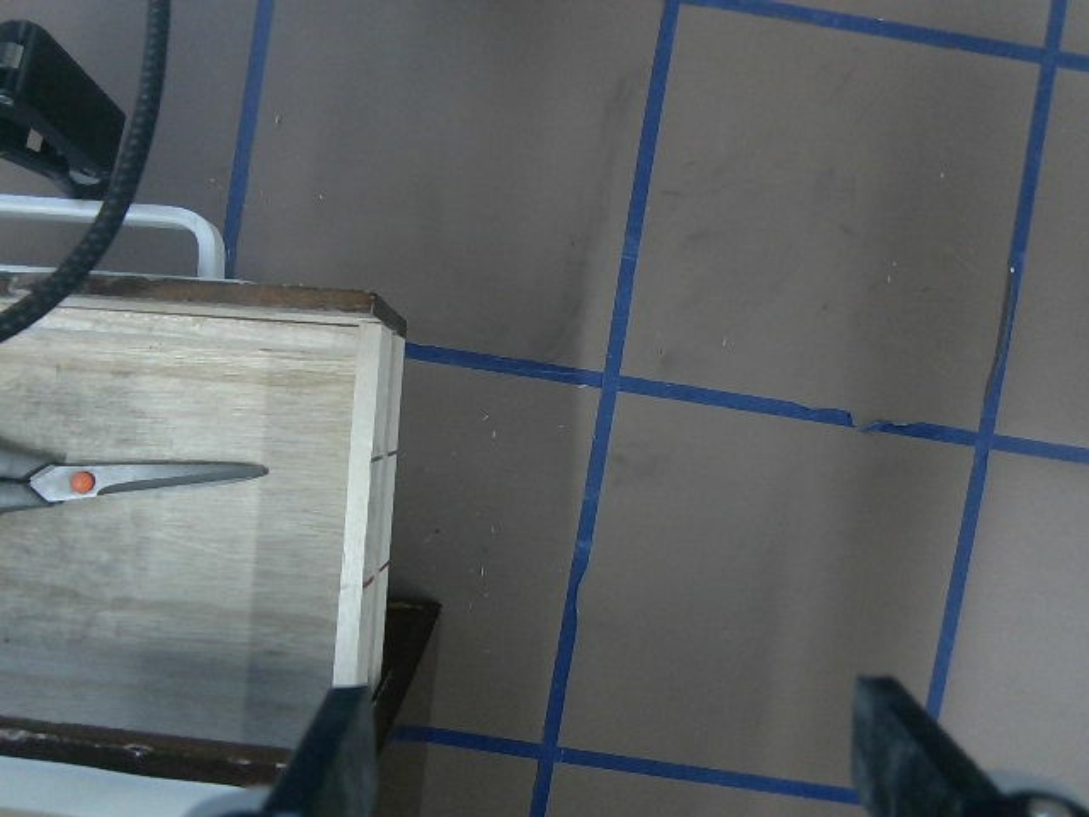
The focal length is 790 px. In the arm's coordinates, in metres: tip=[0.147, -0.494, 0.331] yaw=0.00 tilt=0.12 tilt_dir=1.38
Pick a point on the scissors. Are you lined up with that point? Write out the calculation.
Scissors: at (31, 480)
Going straight down, the gripper lands at: (561, 509)
Error right in the picture ≈ -0.248 m
Error up in the picture ≈ 0.033 m
Picture right, in the arm's axes = (cos(yaw), sin(yaw)) = (cos(0.00), sin(0.00)) = (1.000, 0.000)
Picture up, in the arm's axes = (-sin(yaw), cos(yaw)) = (0.000, 1.000)
Move = error right × picture right + error up × picture up = -0.248 × (1.000, 0.000) + 0.033 × (0.000, 1.000) = (-0.248, 0.033) m
New position = tip + move = (0.147, -0.494) + (-0.248, 0.033) = (-0.101, -0.461) m
Distance to move = √((-0.248)² + 0.033²) = 0.250 m
Lined up (within 0.02 m)? 0.250 ≥ 0.02, so no
